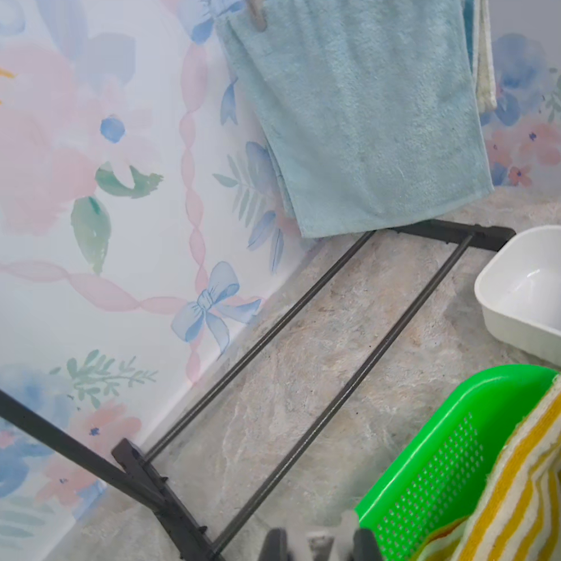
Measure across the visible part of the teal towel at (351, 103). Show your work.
True size ~ 28.6 cm
Edges: (259, 119), (472, 84)
Apparent size = sqrt((472 - 259)**2 + (119 - 84)**2) = 216 px
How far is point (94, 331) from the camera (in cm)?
51.1
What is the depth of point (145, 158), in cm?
51.8
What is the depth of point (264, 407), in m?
0.54
